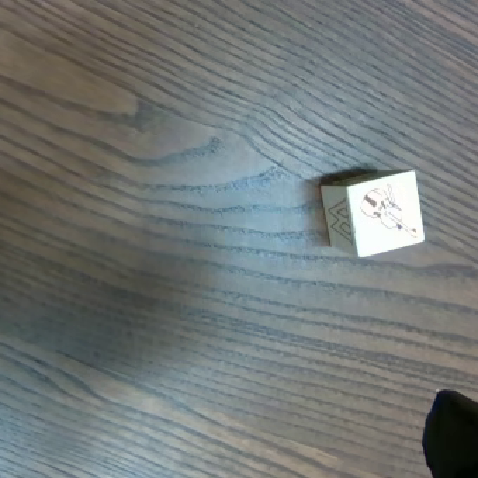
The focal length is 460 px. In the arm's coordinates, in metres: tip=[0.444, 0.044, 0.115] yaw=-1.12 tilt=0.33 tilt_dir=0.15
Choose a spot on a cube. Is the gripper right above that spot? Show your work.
Cube: pixel (371, 203)
Spot straight below the gripper: (153, 290)
Error right in the picture ≈ 0.088 m
Error up in the picture ≈ 0.043 m
Picture right, in the arm's axes = (cos(yaw), sin(yaw)) = (cos(-1.12), sin(-1.12)) = (0.436, -0.900)
Picture up, in the arm's axes = (-sin(yaw), cos(yaw)) = (0.900, 0.436)
Move = error right × picture right + error up × picture up = 0.088 × (0.436, -0.900) + 0.043 × (0.900, 0.436) = (0.077, -0.060) m
New position = tip + move = (0.444, 0.044) + (0.077, -0.060) = (0.521, -0.016) m
Distance to move = √(0.077² + (-0.060)²) = 0.098 m
Lined up (within 0.02 m)? 0.098 ≥ 0.02, so no
